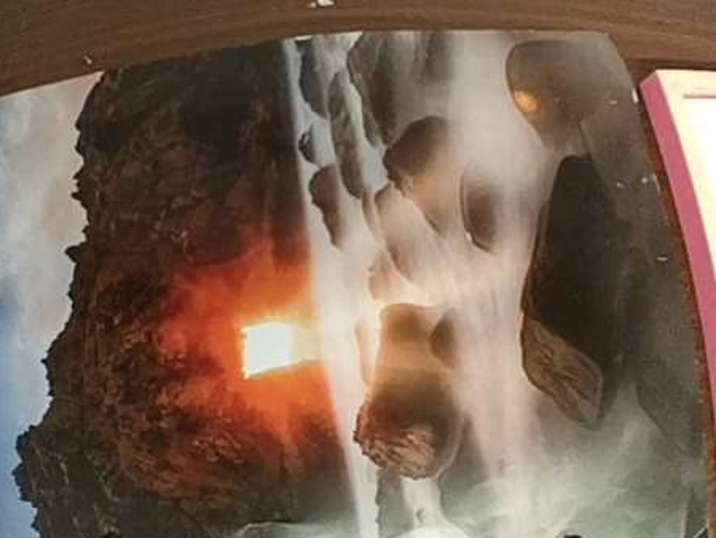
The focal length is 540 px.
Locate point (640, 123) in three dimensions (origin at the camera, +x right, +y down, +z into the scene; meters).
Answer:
(0.159, -0.083, 0.268)

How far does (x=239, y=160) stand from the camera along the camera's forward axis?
0.241 metres

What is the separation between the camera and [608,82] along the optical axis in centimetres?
27.0

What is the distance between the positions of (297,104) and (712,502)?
307 millimetres

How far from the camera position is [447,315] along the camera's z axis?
0.773ft

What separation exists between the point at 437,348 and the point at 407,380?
19 mm

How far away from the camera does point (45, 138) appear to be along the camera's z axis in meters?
0.233

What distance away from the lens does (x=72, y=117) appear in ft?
0.776

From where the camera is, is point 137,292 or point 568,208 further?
point 568,208

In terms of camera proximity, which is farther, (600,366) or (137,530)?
(600,366)

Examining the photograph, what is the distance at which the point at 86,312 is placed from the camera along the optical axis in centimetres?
21.9

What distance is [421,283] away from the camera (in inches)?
9.36

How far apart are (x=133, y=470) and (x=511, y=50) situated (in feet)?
0.913

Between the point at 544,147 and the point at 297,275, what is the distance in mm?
140

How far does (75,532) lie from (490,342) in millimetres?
210

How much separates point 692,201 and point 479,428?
0.168 m

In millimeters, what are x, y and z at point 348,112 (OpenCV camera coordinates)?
(-4, -75, 250)

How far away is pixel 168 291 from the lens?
0.737 ft

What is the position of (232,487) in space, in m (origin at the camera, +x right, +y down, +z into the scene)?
(-0.054, 0.093, 0.213)

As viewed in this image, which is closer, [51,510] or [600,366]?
[51,510]

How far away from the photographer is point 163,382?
21.7 centimetres
